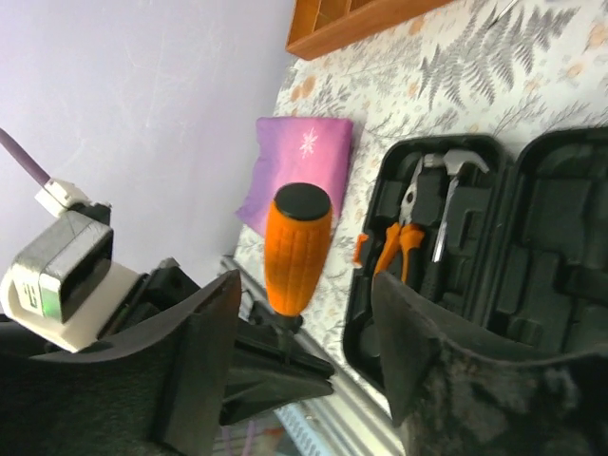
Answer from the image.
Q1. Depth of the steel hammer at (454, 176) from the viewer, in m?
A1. 0.340 metres.

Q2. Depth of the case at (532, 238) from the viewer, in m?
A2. 0.281 metres.

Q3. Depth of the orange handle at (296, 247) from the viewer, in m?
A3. 0.142 metres.

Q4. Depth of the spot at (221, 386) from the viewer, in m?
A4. 0.125 metres.

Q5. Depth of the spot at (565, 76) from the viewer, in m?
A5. 0.295 metres.

